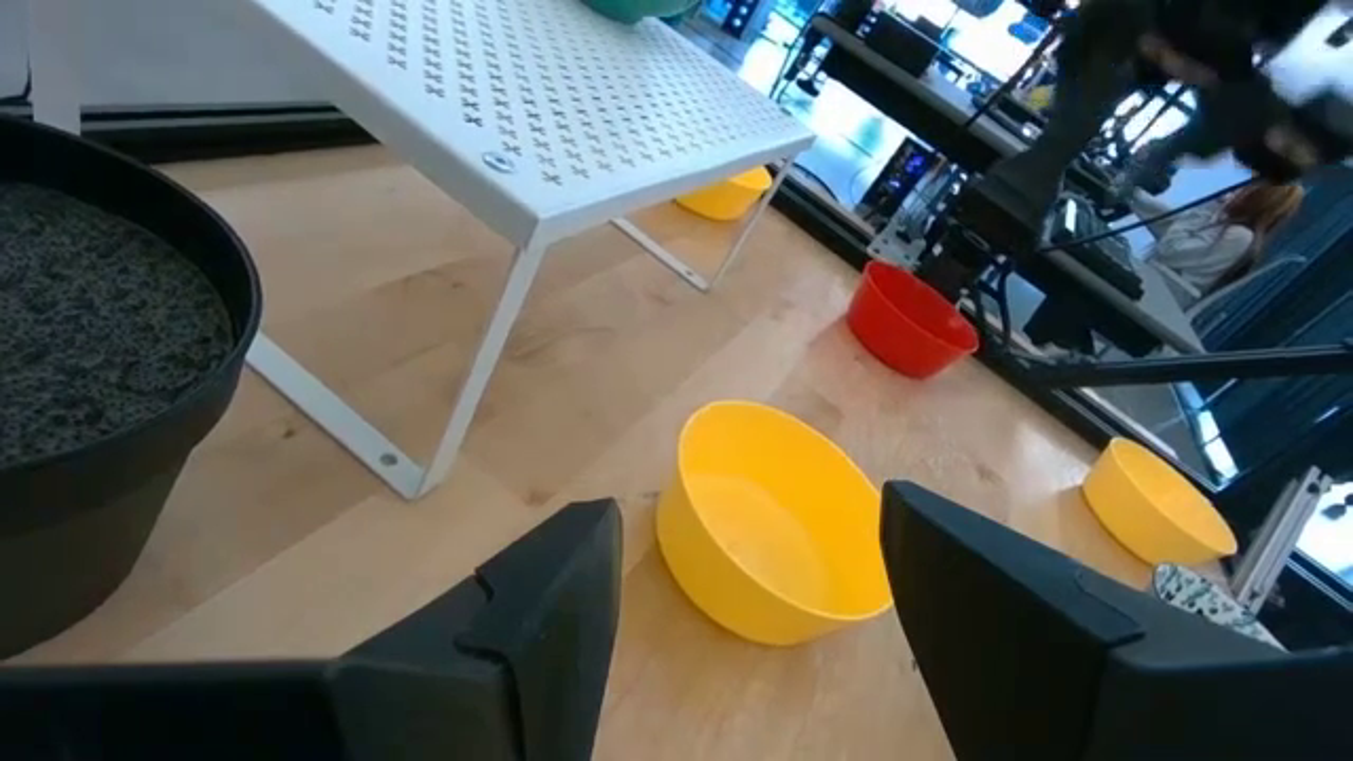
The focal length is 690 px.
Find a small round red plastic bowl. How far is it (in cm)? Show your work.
Position in the image: (910, 326)
Opposite edges: (857, 291), (957, 358)
Size in pixels = sqrt((957 - 857)^2 + (358 - 291)^2) = 120 px
Physical size ≈ 10.1 cm
Distance from the camera = focal length * physical size / size in pixels = 690 * 10.1 / 120 = 58.1 cm
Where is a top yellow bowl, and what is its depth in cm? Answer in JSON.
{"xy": [1157, 516], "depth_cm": 52.7}
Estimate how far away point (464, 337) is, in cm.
35.3
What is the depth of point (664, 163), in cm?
27.4
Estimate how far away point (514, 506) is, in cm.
29.2
